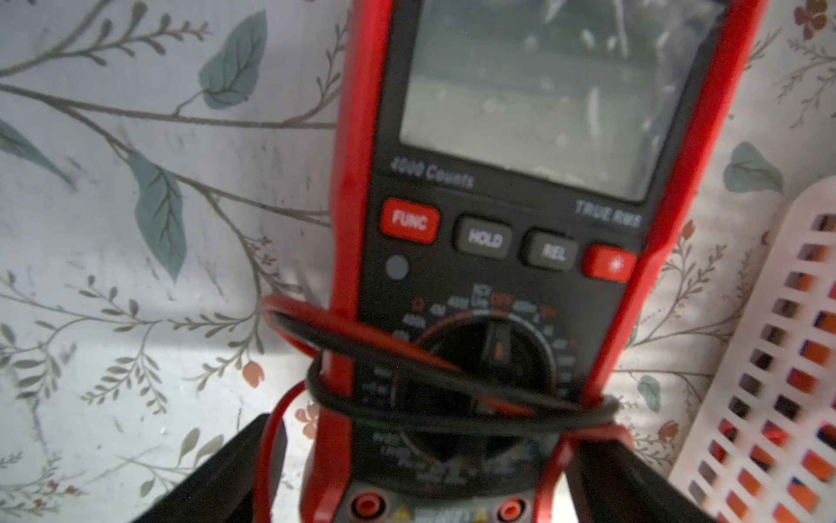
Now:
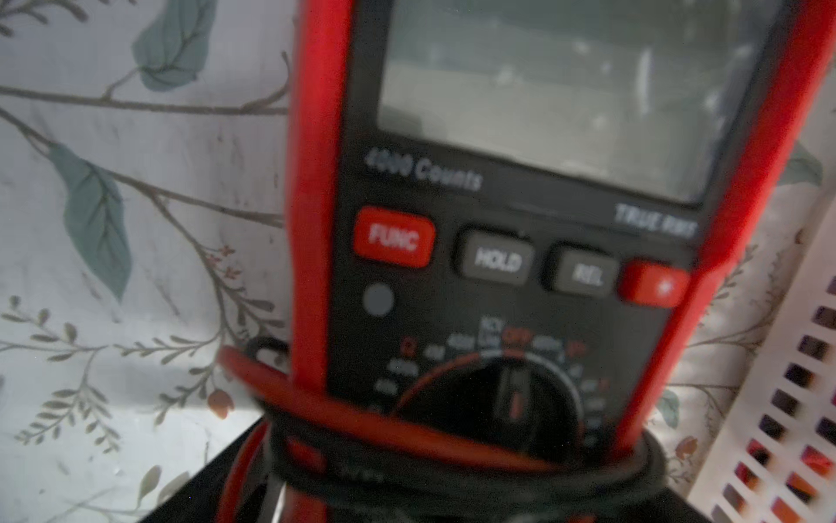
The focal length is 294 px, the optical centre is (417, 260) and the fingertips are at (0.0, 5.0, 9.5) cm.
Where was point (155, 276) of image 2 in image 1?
[205, 261]
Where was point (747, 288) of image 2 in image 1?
[719, 283]
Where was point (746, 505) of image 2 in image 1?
[717, 478]
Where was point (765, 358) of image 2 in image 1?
[735, 347]
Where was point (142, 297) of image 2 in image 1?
[193, 279]
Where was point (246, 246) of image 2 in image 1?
[281, 237]
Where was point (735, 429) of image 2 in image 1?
[710, 411]
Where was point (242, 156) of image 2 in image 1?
[281, 162]
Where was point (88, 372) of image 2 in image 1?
[145, 342]
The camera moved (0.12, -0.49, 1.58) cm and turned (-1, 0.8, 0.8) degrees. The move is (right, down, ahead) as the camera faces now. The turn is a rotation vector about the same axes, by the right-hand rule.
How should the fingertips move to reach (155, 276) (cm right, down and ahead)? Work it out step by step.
Same point in image 1: (205, 261)
Lens distortion: small
Corrected for the turn = (205, 261) rotated by (1, -0.8, -0.8) degrees = (199, 259)
Disparity in x = 199 - 155 = 44 px
Pixels from centre = 199 - 417 = -218 px
Depth = (focal length * move right - pixels from centre * move ahead) / disparity = (294 * 0.12 - (-218) * 1.58) / 44 = (35.28 - (-344.44)) / 44 = 379.72 / 44 = 8.6 cm
Right of the camera = (x - centre x) * depth / focal length = (155 - 417) * 8.6 / 294 = -7.7 cm
Down from the camera = (y - centre y) * depth / focal length = (276 - 260) * 8.6 / 294 = 0.5 cm
From the fingertips = (right, down, depth) - fingertips = (-7.7, 0.5, 8.6) - (0.0, 5.0, 9.5) = (-7.7, -4.5, -0.9) cm
Would closing now pinch that exact spot? no
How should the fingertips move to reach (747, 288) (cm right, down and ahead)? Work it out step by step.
Same point in image 1: (719, 283)
Lens distortion: small
Corrected for the turn = (719, 283) rotated by (1, -0.8, -0.8) degrees = (711, 273)
Disparity in x = 711 - 747 = -36 px
Pixels from centre = 711 - 417 = 294 px
Depth = (focal length * move right - pixels from centre * move ahead) / disparity = (294 * 0.12 - 294 * 1.58) / (-36) = (35.28 - 464.52) / (-36) = -429.24 / (-36) = 11.9 cm
Right of the camera = (x - centre x) * depth / focal length = (747 - 417) * 11.9 / 294 = 13.4 cm
Down from the camera = (y - centre y) * depth / focal length = (288 - 260) * 11.9 / 294 = 1.1 cm
From the fingertips = (right, down, depth) - fingertips = (13.4, 1.1, 11.9) - (0.0, 5.0, 9.5) = (13.4, -3.9, 2.4) cm
Would closing now pinch that exact spot? no
